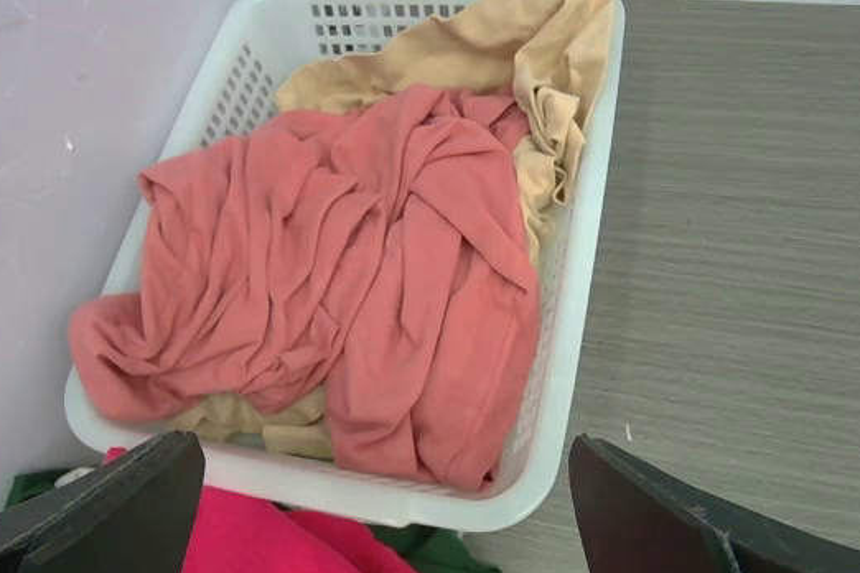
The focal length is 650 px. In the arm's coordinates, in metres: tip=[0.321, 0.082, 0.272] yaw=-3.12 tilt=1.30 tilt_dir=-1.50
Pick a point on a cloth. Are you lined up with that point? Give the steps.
Cloth: pixel (361, 260)
Where the gripper would land if lowered vertically: (456, 570)
Gap right in the picture ≈ -0.044 m
Gap up in the picture ≈ 0.172 m
Picture right, in the arm's axes = (cos(yaw), sin(yaw)) = (cos(-3.12), sin(-3.12)) = (-1.000, -0.022)
Picture up, in the arm's axes = (-sin(yaw), cos(yaw)) = (0.022, -1.000)
Move = gap right × picture right + gap up × picture up = -0.044 × (-1.000, -0.022) + 0.172 × (0.022, -1.000) = (0.048, -0.171) m
Target = tip + move = (0.321, 0.082) + (0.048, -0.171) = (0.369, -0.089) m
Distance to move = √(0.048² + (-0.171)²) = 0.178 m
Lined up (within 0.02 m)? 0.178 ≥ 0.02, so no
